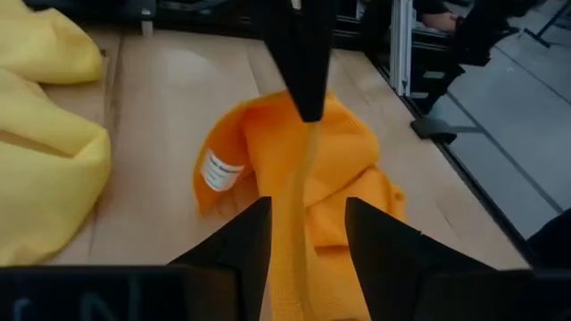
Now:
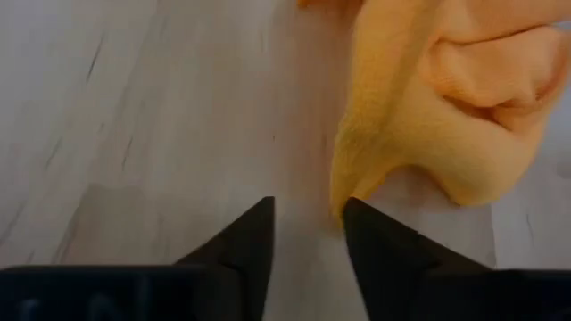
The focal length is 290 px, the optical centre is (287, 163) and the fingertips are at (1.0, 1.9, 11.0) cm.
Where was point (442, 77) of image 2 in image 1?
[317, 233]
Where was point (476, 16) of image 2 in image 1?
[324, 181]
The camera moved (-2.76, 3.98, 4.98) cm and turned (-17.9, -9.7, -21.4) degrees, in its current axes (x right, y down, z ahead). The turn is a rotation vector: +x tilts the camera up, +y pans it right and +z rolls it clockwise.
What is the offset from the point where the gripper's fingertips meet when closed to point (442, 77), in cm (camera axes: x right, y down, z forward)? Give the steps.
In image 1: (317, 233)
Lens distortion: small
With the camera's turn undone = (317, 233) rotated by (17.9, 9.7, 21.4) degrees = (354, 159)
Disparity in x = 354 - 442 = -88 px
Pixels from centre = 354 - 287 = 67 px
Depth = (focal length * move right - pixels from centre * move ahead) / disparity = (290 * (-2.76) - 67 * 4.98) / (-88) = (-800.4 - 333.66) / (-88) = -1134.06 / (-88) = 12.9 cm
Right of the camera = (x - centre x) * depth / focal length = (442 - 287) * 12.9 / 290 = 6.9 cm
Down from the camera = (y - centre y) * depth / focal length = (77 - 163) * 12.9 / 290 = -3.8 cm
Offset = (right, down, depth) - fingertips = (6.9, -3.8, 12.9) - (1.0, 1.9, 11.0) = (5.9, -5.7, 1.9) cm
Would closing now pinch that exact spot? no
